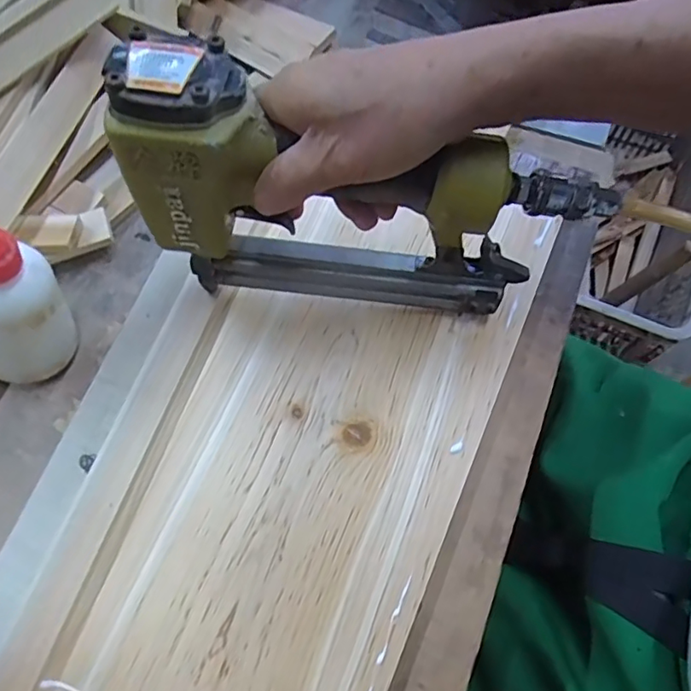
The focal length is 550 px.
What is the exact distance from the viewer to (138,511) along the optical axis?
343mm

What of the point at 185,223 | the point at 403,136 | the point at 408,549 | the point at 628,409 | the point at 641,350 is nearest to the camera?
the point at 403,136

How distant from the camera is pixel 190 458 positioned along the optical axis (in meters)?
0.354

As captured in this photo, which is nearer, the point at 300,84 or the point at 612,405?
the point at 300,84

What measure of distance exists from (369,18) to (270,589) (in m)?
0.500

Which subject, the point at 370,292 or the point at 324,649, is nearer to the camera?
the point at 324,649

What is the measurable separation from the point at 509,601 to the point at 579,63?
1.210ft

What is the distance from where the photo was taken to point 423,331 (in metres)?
0.388

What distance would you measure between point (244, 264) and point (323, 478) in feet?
0.478

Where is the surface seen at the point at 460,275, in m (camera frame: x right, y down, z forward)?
(0.073, -0.044, 0.353)

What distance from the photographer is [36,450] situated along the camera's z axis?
0.372 m

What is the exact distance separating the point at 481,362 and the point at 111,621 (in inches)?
10.94

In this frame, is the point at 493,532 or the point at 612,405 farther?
the point at 612,405

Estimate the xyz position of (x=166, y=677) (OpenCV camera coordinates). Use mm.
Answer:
(-100, 186, 309)

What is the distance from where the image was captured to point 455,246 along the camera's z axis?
1.065ft

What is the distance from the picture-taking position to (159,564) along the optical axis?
0.333 meters

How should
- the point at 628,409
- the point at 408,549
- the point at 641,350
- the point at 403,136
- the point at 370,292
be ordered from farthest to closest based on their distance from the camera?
the point at 641,350 > the point at 628,409 > the point at 370,292 > the point at 408,549 > the point at 403,136

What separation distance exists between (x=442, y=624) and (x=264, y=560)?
111 mm

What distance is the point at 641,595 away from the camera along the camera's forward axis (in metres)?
0.366

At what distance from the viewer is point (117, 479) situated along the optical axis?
34.7 cm

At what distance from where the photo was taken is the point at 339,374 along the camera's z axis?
1.236 ft

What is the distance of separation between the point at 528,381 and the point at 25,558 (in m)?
0.338

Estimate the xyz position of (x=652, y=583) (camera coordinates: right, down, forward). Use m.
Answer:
(0.203, 0.158, 0.365)
